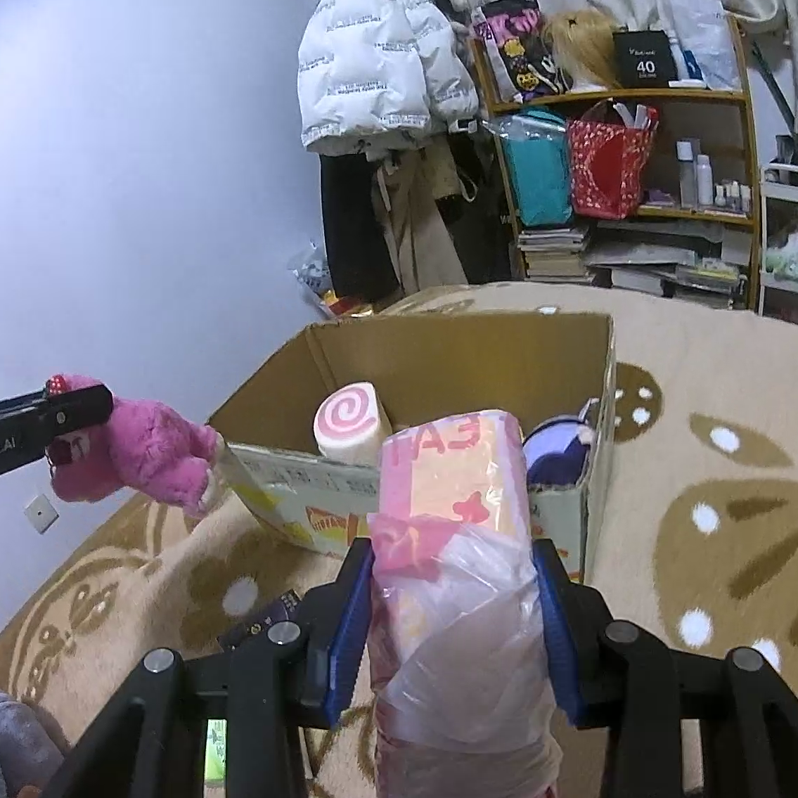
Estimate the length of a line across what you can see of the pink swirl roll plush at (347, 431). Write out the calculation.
Real size ≈ 5.4 cm
Opposite edges: (317, 444), (385, 415)
Size in pixels = √((385 − 317)² + (444 − 415)²) = 74 px
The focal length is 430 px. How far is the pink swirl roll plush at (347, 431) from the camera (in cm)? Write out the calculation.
Depth = focal length × real size / size in pixels = 430 × 5.4 / 74 = 31.4 cm
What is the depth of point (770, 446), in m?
0.27
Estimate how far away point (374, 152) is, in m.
0.94
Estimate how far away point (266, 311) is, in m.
1.20
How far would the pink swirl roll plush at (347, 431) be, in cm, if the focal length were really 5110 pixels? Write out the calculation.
Depth = focal length × real size / size in pixels = 5110 × 5.4 / 74 = 372.9 cm
